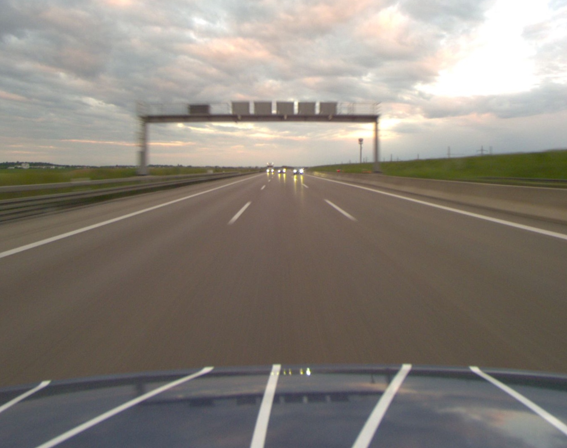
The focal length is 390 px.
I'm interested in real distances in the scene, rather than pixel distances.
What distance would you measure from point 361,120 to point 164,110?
54.7 feet

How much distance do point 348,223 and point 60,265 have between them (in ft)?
24.0

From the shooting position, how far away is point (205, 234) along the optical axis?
9.94 m

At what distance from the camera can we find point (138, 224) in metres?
12.2

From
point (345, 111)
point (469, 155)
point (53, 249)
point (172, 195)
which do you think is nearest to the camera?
point (53, 249)

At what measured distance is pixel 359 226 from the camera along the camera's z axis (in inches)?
419

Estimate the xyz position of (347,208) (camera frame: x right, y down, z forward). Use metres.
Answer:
(2.46, -0.63, 15.03)

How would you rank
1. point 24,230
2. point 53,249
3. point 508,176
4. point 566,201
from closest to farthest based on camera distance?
point 53,249 → point 566,201 → point 24,230 → point 508,176

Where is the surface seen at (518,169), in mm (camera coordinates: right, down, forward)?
(28844, -6757, 47371)

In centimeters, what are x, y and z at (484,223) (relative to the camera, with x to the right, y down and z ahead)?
(555, -5, 1083)

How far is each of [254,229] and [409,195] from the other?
40.0 feet

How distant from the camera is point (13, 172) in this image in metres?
19.0

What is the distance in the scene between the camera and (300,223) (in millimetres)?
11526

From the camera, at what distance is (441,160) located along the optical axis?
76291 millimetres

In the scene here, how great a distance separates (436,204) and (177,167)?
33743mm

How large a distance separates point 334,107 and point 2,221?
25580 mm

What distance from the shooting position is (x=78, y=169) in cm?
2477

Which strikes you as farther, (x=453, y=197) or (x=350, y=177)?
(x=350, y=177)

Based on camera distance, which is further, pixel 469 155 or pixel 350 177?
pixel 469 155

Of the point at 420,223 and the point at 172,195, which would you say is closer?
the point at 420,223

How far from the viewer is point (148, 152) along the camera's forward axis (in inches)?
1236

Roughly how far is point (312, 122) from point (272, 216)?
20.4m

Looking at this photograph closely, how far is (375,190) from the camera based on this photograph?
24.5 meters
